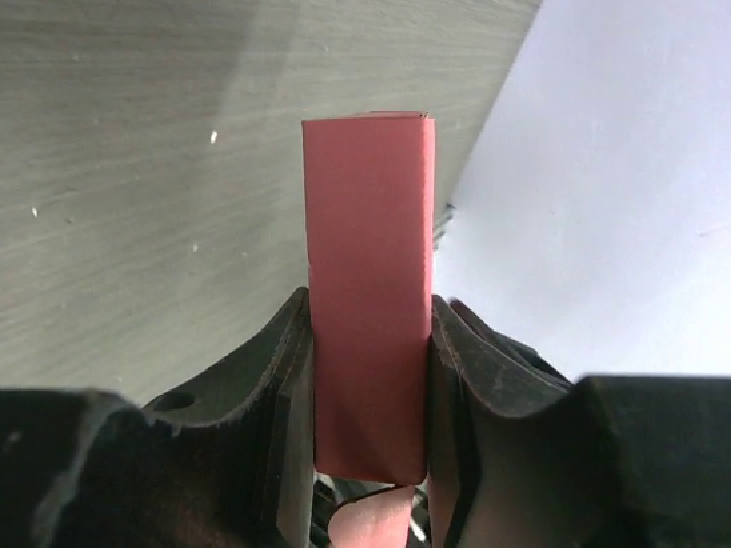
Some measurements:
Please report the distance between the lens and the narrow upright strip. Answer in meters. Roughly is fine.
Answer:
0.11 meters
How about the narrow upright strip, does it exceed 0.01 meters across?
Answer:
yes
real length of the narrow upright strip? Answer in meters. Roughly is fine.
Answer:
0.08 meters
